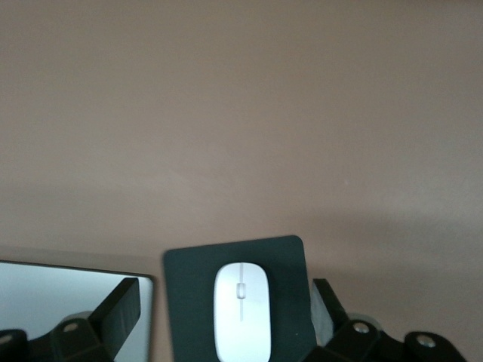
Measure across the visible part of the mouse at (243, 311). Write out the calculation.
Actual size: about 5.8 cm
Edge pixels: (213, 313), (269, 311)
Size in pixels = sqrt((269 - 213)^2 + (313 - 311)^2) = 56 px
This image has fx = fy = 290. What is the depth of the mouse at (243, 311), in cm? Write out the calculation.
Depth = focal length * actual size / size in pixels = 290 * 5.8 / 56 = 30.0 cm
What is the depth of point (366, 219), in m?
0.315
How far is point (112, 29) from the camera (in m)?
0.364
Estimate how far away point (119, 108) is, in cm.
35.5
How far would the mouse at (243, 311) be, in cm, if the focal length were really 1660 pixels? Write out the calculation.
Depth = focal length * actual size / size in pixels = 1660 * 5.8 / 56 = 171.9 cm
